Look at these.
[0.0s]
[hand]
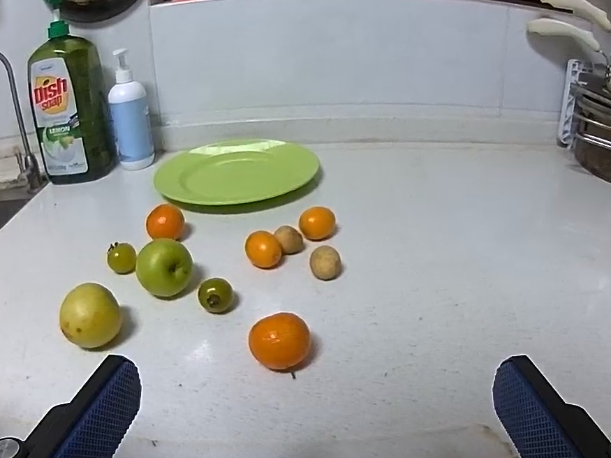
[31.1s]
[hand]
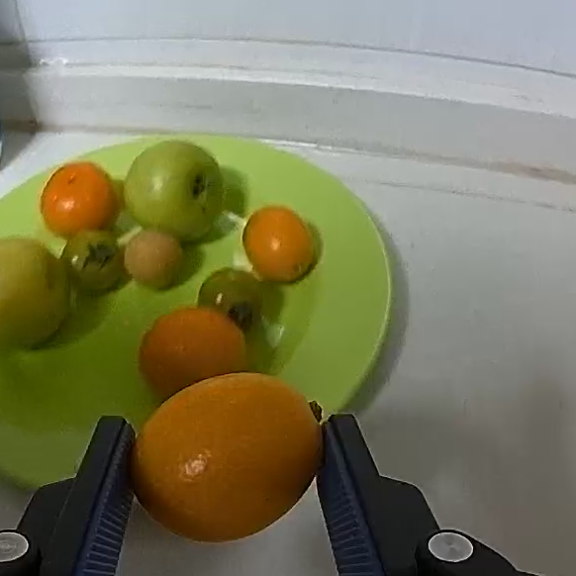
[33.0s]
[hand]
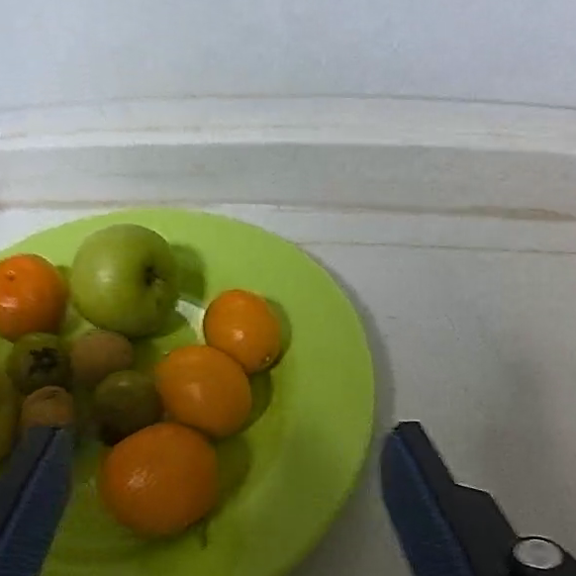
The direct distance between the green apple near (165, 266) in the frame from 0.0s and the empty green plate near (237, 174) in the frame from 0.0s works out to 265 mm.
